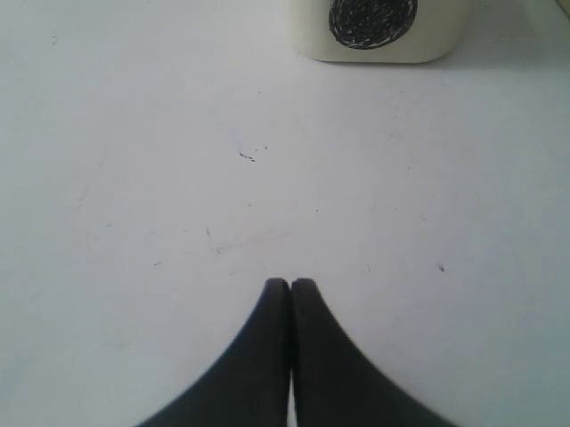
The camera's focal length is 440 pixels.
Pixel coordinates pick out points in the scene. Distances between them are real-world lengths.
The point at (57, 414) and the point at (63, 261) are 7.8 cm apart.
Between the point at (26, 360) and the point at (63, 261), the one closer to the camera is the point at (26, 360).
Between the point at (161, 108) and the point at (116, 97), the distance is 3.8 cm.
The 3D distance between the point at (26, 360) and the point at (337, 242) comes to 16.0 cm.
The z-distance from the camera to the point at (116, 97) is 33.0 cm.
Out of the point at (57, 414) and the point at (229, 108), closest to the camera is the point at (57, 414).
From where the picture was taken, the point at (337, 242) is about 24.3 cm away.
